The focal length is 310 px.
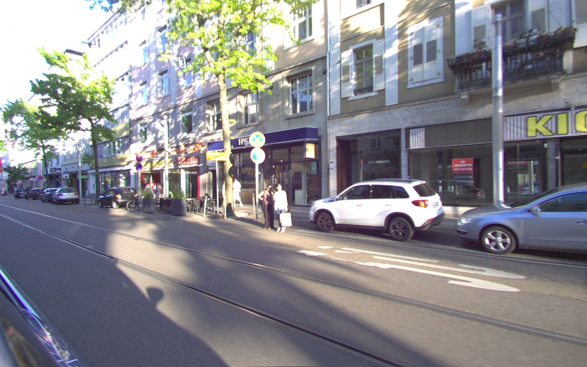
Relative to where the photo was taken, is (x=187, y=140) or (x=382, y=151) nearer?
(x=382, y=151)

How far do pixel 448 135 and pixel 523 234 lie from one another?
598cm

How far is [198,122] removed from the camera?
74.7ft

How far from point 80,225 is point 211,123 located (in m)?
12.2

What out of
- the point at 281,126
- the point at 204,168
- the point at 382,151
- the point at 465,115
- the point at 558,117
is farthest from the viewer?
the point at 204,168

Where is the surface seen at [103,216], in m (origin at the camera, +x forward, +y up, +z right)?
(15.97, -1.73, -9.71)

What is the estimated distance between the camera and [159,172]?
28.3 metres

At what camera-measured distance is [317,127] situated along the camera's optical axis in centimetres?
1571

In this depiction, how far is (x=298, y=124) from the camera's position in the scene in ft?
54.4

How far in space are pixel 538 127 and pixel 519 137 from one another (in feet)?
1.82

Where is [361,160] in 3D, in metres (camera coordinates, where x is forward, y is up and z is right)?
(16.62, 1.16, 3.93)

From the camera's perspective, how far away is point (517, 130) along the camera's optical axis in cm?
1012

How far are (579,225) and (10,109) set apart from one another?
4536cm

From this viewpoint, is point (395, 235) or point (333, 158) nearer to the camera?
point (395, 235)

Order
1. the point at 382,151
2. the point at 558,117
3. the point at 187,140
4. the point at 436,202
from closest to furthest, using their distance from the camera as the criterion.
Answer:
the point at 436,202, the point at 558,117, the point at 382,151, the point at 187,140

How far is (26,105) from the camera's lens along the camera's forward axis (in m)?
34.6

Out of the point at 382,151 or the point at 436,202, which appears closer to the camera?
the point at 436,202

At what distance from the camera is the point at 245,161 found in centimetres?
2282

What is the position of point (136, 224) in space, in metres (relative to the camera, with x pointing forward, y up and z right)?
(12.40, -1.65, -6.21)

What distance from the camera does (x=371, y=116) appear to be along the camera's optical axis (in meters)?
13.7

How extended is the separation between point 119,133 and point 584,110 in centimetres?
3558

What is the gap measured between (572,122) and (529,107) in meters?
1.22

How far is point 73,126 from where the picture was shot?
23343mm
